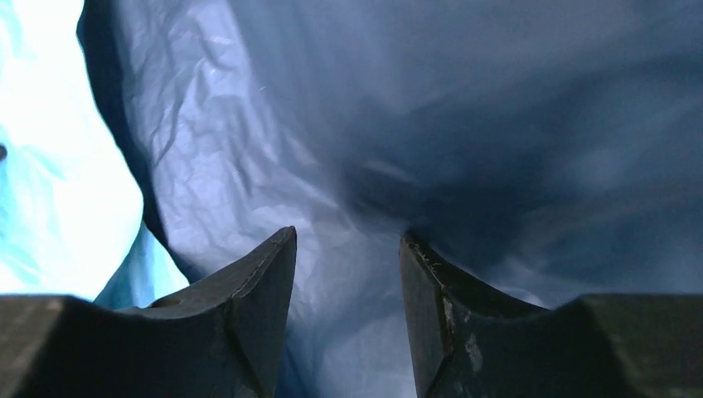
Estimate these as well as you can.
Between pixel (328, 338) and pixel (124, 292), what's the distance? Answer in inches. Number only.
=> 5
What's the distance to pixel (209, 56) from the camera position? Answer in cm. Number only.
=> 17
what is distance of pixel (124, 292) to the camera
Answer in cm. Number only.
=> 20
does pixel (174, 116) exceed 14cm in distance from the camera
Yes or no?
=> Yes.
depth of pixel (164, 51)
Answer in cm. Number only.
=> 18
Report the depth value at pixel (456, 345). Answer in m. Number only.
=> 0.07
